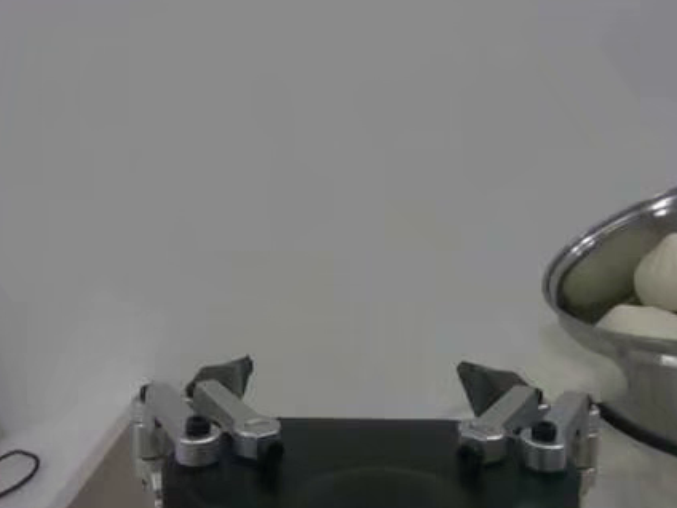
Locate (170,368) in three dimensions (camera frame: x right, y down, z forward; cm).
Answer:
(-22.6, 15.3, 70.5)

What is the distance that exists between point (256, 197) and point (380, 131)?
0.176m

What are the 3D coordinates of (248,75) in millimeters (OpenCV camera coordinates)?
(-111, -220, 646)

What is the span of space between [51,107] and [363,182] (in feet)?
1.345

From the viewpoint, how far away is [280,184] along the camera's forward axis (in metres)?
0.662

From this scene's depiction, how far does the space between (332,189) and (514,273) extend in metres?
0.252

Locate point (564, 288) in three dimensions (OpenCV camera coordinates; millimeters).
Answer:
(181, 27, 423)

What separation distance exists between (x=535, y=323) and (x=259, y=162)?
40.3cm

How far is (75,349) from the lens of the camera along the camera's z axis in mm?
710

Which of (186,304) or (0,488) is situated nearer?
(0,488)

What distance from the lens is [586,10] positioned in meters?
0.614

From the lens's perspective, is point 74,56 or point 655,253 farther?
point 74,56

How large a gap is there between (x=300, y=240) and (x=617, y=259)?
1.178 feet

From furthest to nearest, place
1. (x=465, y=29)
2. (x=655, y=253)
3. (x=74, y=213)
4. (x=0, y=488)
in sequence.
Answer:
(x=74, y=213), (x=465, y=29), (x=0, y=488), (x=655, y=253)

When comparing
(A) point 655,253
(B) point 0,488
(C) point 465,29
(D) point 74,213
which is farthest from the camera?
(D) point 74,213

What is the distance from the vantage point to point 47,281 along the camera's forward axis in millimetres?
699

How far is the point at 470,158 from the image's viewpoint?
0.647 m

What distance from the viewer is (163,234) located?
68.0cm

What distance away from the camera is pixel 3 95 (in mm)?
665

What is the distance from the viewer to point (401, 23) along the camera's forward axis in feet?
2.059

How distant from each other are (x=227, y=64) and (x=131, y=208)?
220 mm

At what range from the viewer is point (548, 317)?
2.187ft

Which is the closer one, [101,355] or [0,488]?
[0,488]
